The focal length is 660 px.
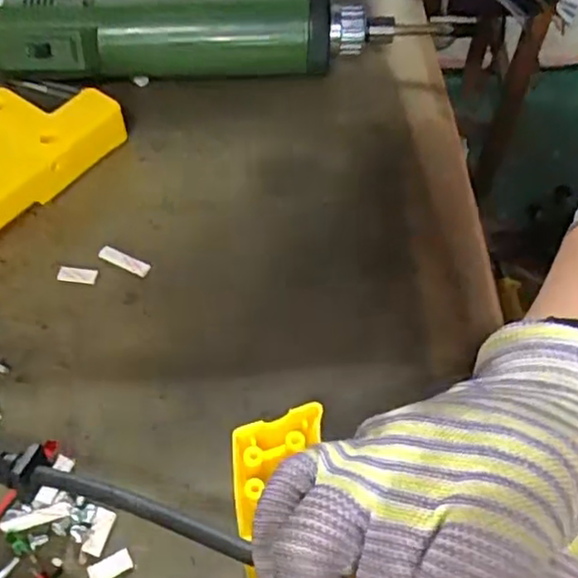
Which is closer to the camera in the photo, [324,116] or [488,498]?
[488,498]

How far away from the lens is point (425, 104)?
0.363 metres

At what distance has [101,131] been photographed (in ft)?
1.093

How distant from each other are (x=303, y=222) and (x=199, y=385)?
9.9cm

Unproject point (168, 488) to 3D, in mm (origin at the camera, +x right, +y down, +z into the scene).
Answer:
(-47, 77, 244)

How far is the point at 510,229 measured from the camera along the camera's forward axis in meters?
1.185

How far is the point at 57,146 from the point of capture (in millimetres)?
319

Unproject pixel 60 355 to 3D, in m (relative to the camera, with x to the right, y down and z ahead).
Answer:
(-0.100, 0.029, 0.281)

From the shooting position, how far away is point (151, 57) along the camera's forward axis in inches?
14.22

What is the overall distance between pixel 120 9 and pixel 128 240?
0.406 feet

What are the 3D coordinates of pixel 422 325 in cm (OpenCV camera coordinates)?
(5.7, 1.7, 28.7)

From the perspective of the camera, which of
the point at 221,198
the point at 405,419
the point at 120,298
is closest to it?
the point at 405,419

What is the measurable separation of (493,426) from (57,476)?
14.4 centimetres

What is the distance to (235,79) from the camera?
37.7 centimetres

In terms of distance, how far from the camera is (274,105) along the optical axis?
1.218 ft

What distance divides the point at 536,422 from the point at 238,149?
0.227 meters

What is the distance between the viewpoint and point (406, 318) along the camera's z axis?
11.43 inches

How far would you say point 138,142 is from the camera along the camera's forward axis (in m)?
0.351

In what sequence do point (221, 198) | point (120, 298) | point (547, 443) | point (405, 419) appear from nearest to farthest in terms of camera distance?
point (547, 443) → point (405, 419) → point (120, 298) → point (221, 198)

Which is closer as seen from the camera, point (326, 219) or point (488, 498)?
point (488, 498)

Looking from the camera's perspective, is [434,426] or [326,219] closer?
[434,426]

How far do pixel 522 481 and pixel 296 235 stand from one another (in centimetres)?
18.5

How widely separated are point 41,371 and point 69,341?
0.018 metres
